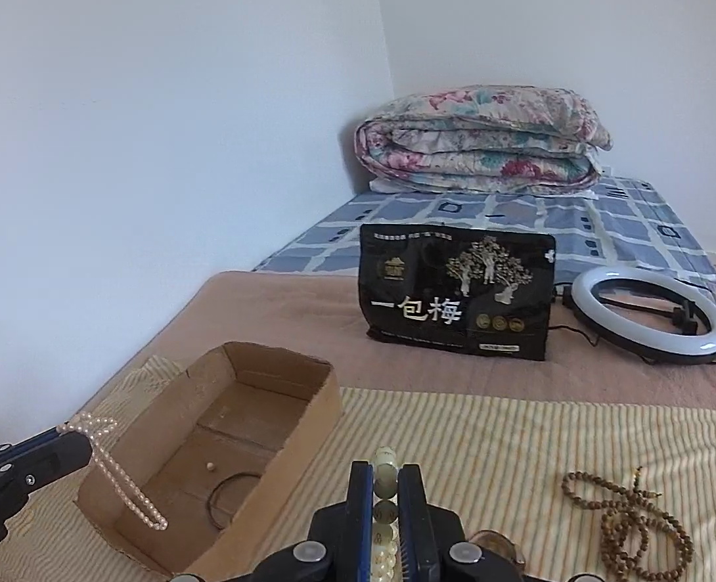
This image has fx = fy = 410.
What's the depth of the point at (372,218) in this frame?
105.6 cm.
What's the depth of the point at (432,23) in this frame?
134.2 cm.
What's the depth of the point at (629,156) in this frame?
126.4 cm.
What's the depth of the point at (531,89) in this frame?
98.4 cm.
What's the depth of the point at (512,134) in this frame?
102.8 cm.
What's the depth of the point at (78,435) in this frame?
15.9 cm.
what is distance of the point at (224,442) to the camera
39.6 cm.
